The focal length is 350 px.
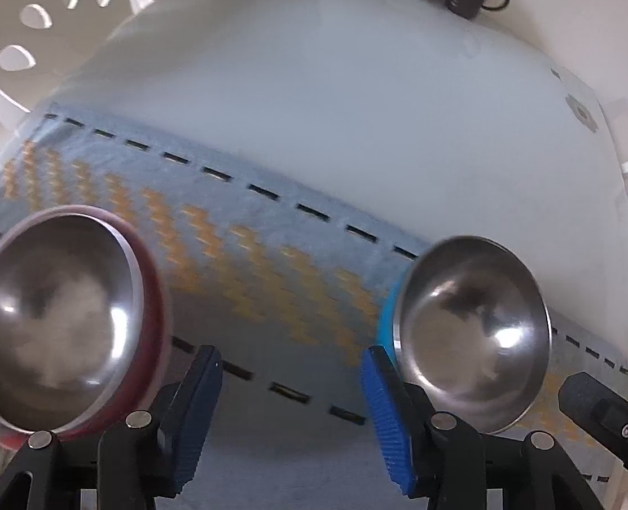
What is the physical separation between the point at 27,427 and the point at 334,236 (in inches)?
8.86

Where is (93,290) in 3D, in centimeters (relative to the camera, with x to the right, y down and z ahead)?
(-11.8, 1.9, 16.0)

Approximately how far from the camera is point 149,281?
0.145 meters

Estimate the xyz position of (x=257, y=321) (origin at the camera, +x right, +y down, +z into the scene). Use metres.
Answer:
(-0.036, 0.042, 0.213)

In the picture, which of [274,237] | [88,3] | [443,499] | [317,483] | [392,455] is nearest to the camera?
[443,499]

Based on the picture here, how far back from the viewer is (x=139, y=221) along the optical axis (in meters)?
0.222

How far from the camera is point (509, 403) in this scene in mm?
166

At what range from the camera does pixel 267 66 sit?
30.6cm

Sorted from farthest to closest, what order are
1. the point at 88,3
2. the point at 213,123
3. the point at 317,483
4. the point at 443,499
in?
the point at 88,3, the point at 213,123, the point at 317,483, the point at 443,499

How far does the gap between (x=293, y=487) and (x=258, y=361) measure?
8.4cm

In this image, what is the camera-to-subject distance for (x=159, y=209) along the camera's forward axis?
0.750 feet

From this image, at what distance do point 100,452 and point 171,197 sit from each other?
20.5 centimetres

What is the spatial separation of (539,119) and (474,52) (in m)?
0.137

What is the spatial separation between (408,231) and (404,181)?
0.046 metres

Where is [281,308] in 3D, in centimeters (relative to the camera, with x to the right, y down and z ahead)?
(-2.1, 3.4, 21.9)

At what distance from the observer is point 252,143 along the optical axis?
0.868 ft

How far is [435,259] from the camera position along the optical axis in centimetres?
18.5

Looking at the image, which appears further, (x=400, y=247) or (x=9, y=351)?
(x=400, y=247)

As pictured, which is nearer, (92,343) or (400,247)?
(92,343)

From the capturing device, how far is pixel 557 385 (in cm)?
23.4

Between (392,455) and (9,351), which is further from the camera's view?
(9,351)

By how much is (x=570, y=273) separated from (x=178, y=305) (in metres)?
0.356

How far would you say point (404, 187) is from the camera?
0.275m
